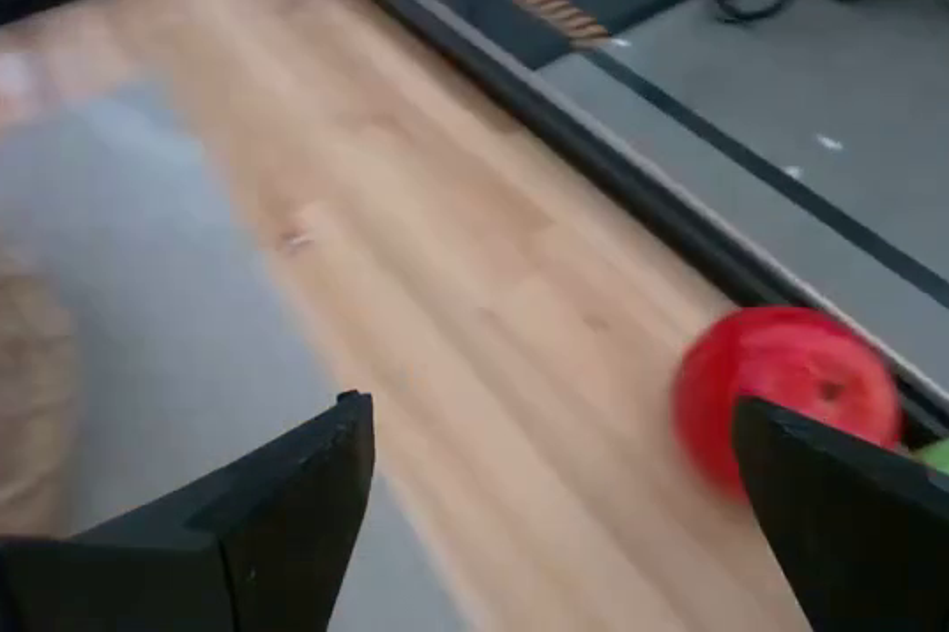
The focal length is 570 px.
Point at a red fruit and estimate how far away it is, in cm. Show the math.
Pixel: (778, 355)
Opposite edges: (676, 424), (879, 358)
Size in pixels = √((879 − 676)² + (424 − 358)²) = 213 px
Physical size ≈ 7.7 cm
Distance = focal length × physical size ÷ size in pixels = 570 × 7.7 ÷ 213 = 20.6 cm
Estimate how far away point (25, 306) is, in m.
0.285
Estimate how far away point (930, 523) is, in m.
0.063
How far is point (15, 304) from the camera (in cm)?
28.6
